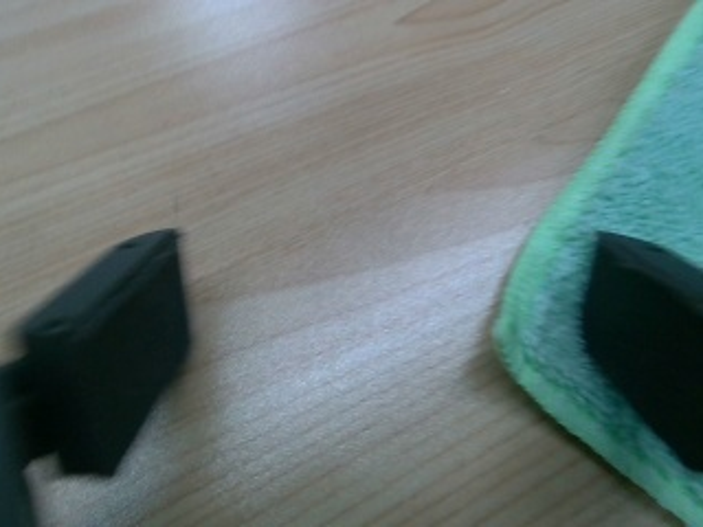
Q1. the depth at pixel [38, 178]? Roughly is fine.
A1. 12 centimetres

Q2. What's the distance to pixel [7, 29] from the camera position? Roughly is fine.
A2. 14 centimetres

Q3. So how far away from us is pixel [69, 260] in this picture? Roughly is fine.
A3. 11 centimetres

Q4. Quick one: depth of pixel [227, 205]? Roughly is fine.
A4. 11 centimetres

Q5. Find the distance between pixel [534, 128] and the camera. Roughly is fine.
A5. 13 centimetres

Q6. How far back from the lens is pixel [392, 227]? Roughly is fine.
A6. 11 centimetres

